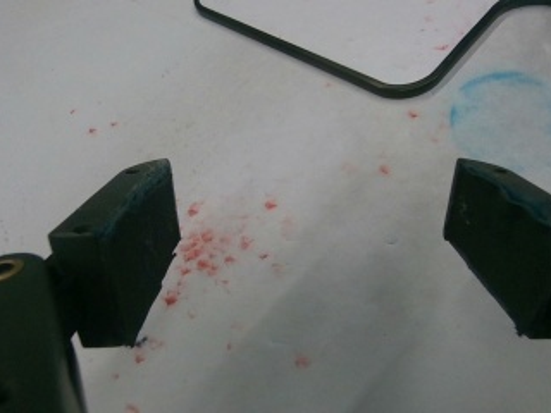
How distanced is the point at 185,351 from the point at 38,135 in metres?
0.15

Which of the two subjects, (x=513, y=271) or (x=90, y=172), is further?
(x=90, y=172)

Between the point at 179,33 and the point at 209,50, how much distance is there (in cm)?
3.0

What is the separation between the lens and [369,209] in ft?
0.45

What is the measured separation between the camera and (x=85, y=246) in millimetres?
71

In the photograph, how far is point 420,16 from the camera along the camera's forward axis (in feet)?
0.57

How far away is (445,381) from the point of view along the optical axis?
10.4cm

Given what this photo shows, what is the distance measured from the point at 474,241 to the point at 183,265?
0.331 feet

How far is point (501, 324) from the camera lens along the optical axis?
4.22 inches

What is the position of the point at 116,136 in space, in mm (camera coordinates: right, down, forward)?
(-79, -35, 189)

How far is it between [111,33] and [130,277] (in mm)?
213

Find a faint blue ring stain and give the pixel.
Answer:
(519, 117)

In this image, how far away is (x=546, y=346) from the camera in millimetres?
102

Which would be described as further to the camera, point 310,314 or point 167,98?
point 167,98

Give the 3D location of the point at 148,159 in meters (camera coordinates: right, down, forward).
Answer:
(-0.058, -0.022, 0.176)

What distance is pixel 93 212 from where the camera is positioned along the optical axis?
0.08m

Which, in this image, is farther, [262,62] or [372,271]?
[262,62]

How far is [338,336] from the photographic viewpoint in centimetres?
11.7
